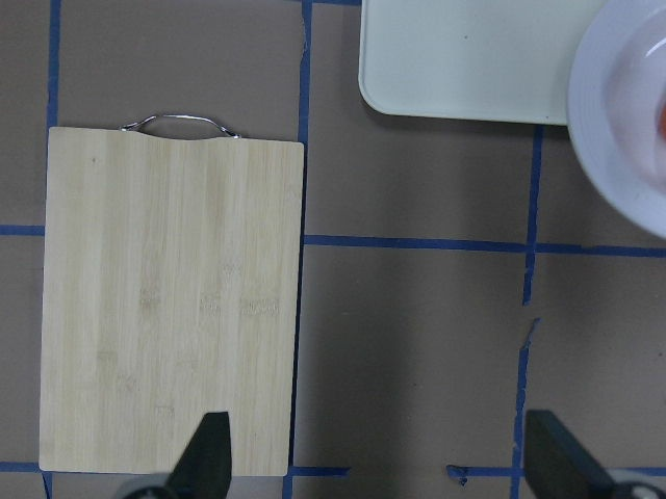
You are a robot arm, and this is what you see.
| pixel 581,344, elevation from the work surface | 0.0 cm |
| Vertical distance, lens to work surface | 48.5 cm |
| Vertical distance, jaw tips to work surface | 32.9 cm |
